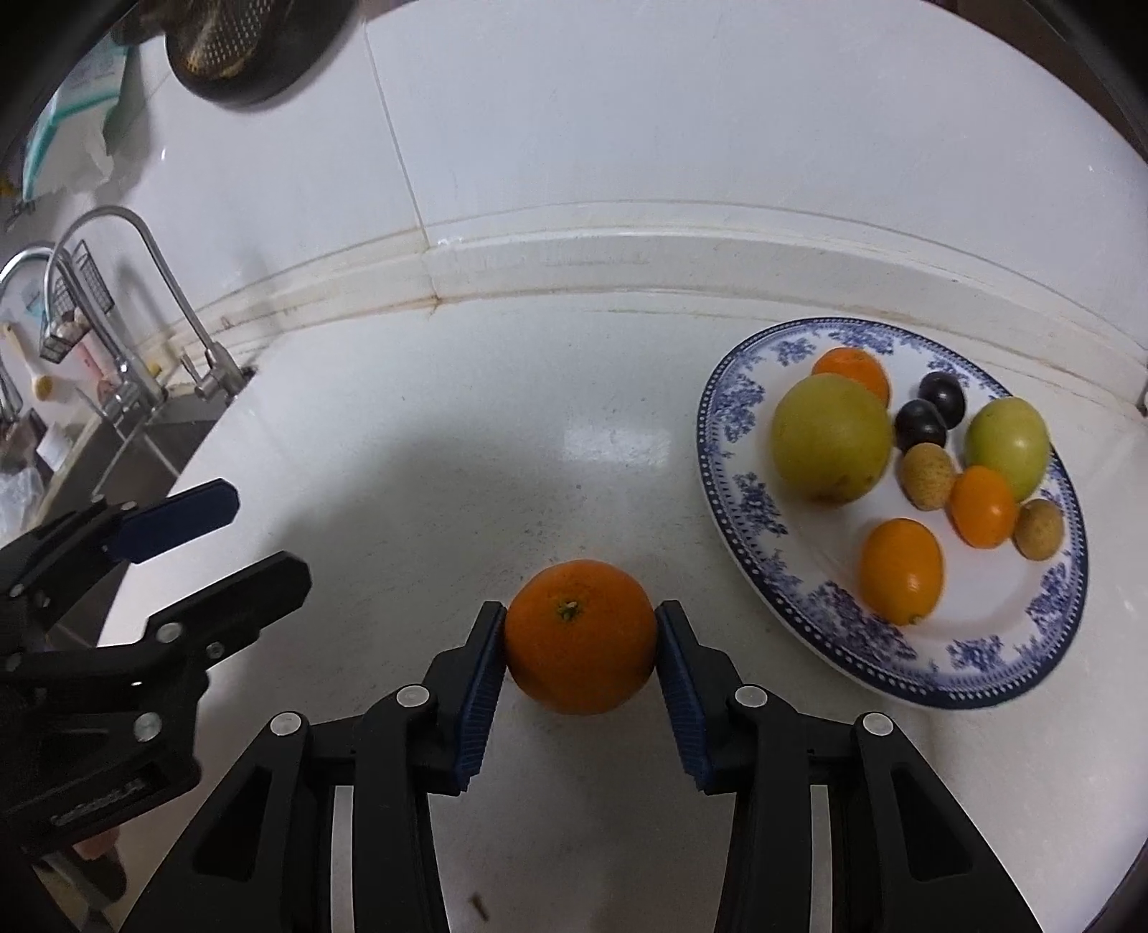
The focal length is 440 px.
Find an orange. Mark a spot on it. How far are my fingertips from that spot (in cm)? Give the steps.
Where the fingertips would meet: pixel (585, 614), depth ≈ 12.9 cm
Orange: pixel (580, 636), depth ≈ 9.2 cm
Ahead = object depth - fingertip depth = 9.2 - 12.9 = -3.7 cm
Right of the fingertips ≈ -0.2 cm
Down from the fingertips ≈ -0.6 cm
Distance = √(ahead² + right² + down²) = √((-3.7)² + (-0.2)² + (-0.6)²) = 3.8 cm
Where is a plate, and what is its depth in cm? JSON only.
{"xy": [747, 496], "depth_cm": 15.4}
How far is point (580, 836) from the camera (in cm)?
10.1
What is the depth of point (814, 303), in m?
0.25
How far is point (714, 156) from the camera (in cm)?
19.9
